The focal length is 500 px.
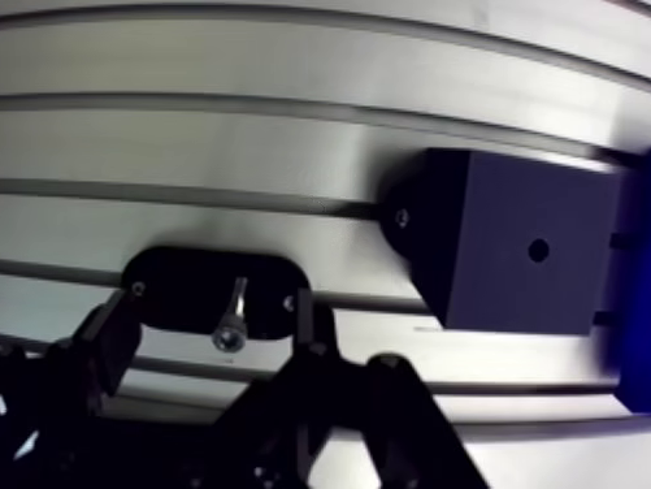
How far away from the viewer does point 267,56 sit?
24.1 cm

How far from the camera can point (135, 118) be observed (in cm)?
24.4

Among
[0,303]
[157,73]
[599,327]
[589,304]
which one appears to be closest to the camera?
[589,304]

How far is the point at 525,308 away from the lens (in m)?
0.200

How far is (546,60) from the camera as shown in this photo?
0.829 feet

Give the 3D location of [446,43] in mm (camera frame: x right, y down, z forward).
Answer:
(65, -106, 243)

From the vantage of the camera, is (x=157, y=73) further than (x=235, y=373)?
No

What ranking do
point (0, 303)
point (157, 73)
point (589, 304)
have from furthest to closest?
point (0, 303) > point (157, 73) > point (589, 304)

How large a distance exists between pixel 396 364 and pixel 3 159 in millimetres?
251

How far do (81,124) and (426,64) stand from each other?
188 millimetres

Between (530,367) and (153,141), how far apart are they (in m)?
0.255

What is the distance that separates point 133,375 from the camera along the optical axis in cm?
27.4

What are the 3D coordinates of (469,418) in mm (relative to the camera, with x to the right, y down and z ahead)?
(91, 108, 289)

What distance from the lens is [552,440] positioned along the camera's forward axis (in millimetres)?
284

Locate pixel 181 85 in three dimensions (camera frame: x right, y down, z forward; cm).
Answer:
(-7.4, -8.3, 24.2)

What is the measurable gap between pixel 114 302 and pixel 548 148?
0.781ft

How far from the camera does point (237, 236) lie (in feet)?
0.853

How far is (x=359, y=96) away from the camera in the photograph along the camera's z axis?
24.8 cm

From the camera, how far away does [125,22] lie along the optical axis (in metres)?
0.233

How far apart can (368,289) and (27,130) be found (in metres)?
0.213

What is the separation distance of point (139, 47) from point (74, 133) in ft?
0.194

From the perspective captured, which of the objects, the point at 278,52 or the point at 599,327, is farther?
the point at 599,327

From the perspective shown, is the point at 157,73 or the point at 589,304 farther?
the point at 157,73
